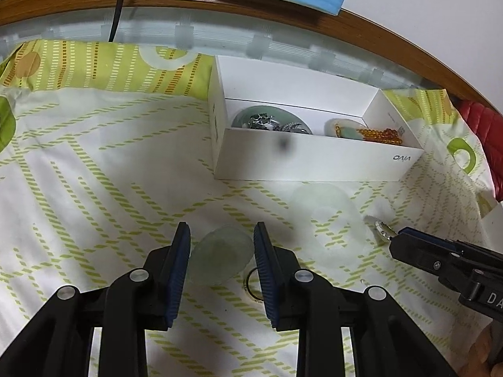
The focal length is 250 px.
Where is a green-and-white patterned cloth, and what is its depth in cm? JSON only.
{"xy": [61, 175], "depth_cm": 14.1}
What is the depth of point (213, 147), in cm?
16.8
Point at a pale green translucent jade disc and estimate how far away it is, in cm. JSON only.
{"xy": [220, 258], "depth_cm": 12.7}
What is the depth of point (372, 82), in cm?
30.9
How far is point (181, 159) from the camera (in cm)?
16.9
